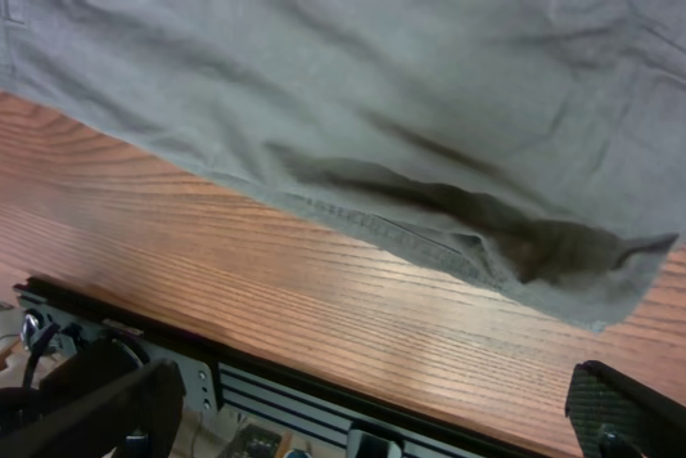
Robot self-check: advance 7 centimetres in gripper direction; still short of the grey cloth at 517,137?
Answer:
Yes
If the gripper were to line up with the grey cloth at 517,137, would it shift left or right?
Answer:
right
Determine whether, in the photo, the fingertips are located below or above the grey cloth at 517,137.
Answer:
Below
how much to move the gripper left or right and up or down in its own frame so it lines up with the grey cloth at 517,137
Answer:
7.4 centimetres to the right, then 2.5 centimetres up
